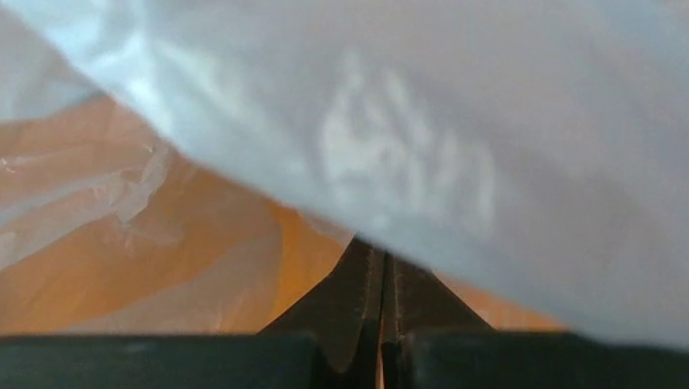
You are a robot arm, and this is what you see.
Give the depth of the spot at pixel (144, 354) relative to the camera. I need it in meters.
0.036 meters.

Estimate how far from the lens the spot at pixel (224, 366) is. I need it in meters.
0.035 meters.

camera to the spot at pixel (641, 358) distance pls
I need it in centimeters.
3.3 centimeters.

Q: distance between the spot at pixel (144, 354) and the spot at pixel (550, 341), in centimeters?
2.4 centimeters.

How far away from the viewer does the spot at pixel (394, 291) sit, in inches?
3.9 inches.

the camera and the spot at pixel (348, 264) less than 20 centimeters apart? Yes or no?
Yes.

